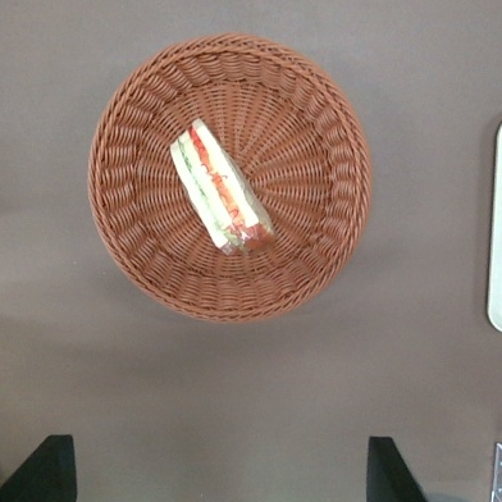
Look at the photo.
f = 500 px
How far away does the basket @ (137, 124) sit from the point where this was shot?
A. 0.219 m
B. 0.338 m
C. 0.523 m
C
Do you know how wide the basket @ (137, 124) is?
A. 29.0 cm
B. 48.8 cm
A
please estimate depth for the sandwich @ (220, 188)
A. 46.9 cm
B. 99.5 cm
A
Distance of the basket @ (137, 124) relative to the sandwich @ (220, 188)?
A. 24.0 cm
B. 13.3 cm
B
